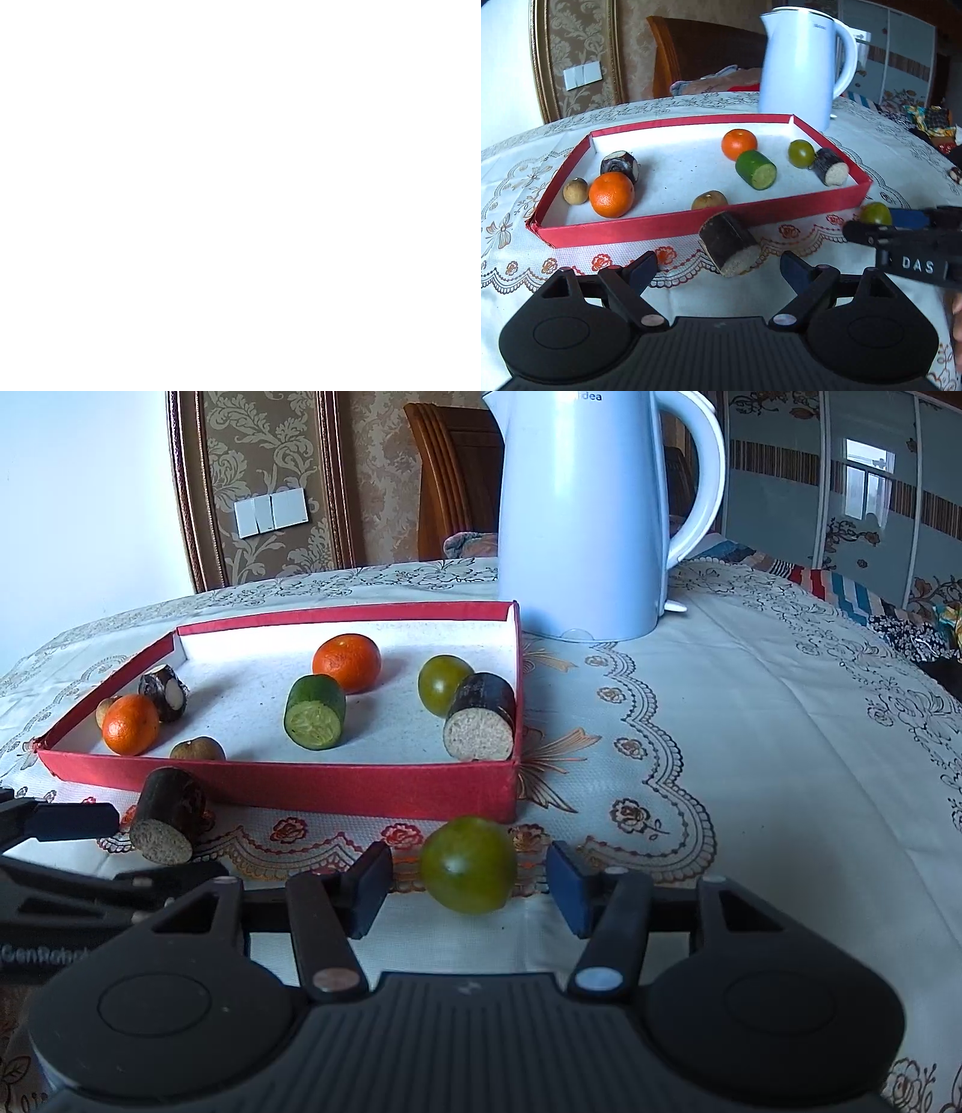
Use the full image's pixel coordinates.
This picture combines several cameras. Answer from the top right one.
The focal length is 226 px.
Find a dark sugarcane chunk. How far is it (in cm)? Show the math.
Pixel: (729, 244)
Endpoints: (709, 258), (749, 231)
Apparent span = sqrt((749 - 709)^2 + (258 - 231)^2) = 48 px
Physical span: about 3.2 cm
Depth = focal length * physical span / apparent span = 226 * 3.2 / 48 = 15.1 cm
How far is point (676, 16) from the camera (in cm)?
100.1
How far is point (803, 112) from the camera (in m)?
0.361
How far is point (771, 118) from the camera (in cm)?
32.5
